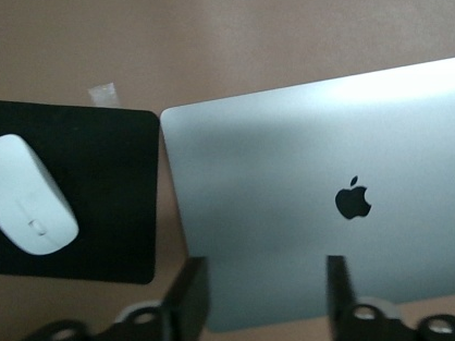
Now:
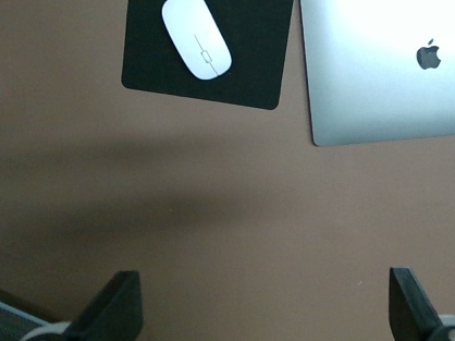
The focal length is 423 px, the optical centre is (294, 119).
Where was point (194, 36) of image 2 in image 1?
[16, 202]
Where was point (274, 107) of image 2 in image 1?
[149, 280]
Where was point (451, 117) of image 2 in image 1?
[395, 278]
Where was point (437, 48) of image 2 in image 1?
[363, 189]
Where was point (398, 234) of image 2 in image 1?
out of view
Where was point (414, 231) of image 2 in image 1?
out of view
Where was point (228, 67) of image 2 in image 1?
[73, 237]
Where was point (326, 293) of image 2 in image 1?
out of view
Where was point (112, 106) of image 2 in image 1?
out of view
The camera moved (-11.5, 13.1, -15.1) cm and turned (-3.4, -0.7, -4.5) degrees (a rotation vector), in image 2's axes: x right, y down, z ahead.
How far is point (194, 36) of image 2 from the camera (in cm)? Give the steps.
Same point in image 1: (16, 202)
Lens distortion: small
With the camera's turn undone = (16, 202) rotated by (3.4, 0.7, 4.5) degrees = (21, 154)
Disparity in x = 21 − 194 = -173 px
Pixels from centre = 21 − 294 = -273 px
Depth = (focal length × move right − pixels from centre × move ahead) / disparity = (423 × (-11.5) − (-273) × (-15.1)) / (-173) = (-4864.5 − 4122.3) / (-173) = -8986.8 / (-173) = 51.9 cm
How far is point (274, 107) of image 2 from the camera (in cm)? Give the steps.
Same point in image 1: (149, 280)
Lens distortion: small
With the camera's turn undone = (149, 280) rotated by (3.4, 0.7, 4.5) degrees = (147, 240)
Disparity in y = 240 − 107 = 133 px
Pixels from centre = 240 − 119 = 121 px
Depth = (focal length × move down − pixels from centre × move ahead) / disparity = (423 × 13.1 − 121 × (-15.1)) / 133 = (5541.3 − (-1827.1)) / 133 = 7368.4 / 133 = 55.4 cm
